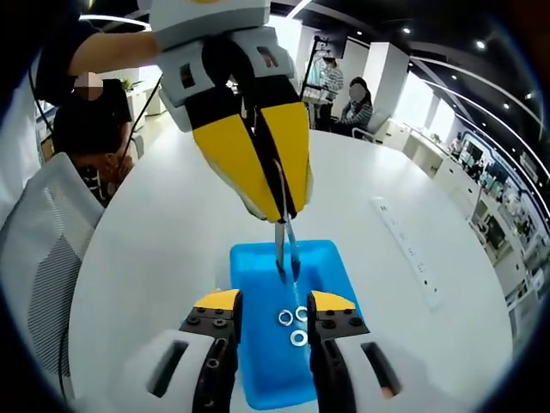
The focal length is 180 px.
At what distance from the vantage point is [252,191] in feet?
0.224

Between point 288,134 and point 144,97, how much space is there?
4.122 m

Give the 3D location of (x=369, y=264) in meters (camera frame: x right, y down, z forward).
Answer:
(0.149, 0.087, 0.256)

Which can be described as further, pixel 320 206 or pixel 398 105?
pixel 398 105

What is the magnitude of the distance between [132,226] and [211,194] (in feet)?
0.514

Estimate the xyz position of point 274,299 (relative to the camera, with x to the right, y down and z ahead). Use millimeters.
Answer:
(-2, 106, 197)

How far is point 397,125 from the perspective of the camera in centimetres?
227.6

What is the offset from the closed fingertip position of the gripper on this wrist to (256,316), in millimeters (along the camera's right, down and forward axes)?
(-26, 57, 54)

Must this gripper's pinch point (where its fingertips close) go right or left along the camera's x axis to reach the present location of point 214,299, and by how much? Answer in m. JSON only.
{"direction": "left", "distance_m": 0.038}

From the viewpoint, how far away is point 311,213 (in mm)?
321

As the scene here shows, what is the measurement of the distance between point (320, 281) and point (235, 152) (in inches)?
8.08

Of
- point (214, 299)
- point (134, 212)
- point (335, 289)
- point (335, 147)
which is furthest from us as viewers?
point (335, 147)

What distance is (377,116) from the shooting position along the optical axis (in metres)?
1.712

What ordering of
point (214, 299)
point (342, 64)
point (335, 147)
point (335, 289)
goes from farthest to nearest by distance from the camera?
point (342, 64) → point (335, 147) → point (335, 289) → point (214, 299)

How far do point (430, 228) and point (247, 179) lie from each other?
0.522 metres

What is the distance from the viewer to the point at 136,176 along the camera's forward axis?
317 millimetres

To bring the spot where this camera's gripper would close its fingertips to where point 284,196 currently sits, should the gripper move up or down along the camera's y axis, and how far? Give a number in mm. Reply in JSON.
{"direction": "up", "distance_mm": 67}

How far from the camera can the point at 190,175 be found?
1.132ft

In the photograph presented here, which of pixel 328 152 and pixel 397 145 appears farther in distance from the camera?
pixel 397 145

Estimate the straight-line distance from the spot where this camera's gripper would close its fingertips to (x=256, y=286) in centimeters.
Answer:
9.2

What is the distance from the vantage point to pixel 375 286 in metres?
0.228

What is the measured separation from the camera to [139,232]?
0.225 m

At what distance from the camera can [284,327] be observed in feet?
0.569

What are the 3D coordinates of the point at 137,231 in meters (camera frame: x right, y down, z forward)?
(-0.219, 0.033, 0.226)

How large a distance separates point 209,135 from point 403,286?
1.078 ft

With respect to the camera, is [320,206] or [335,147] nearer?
[320,206]

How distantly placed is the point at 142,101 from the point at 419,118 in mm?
6423
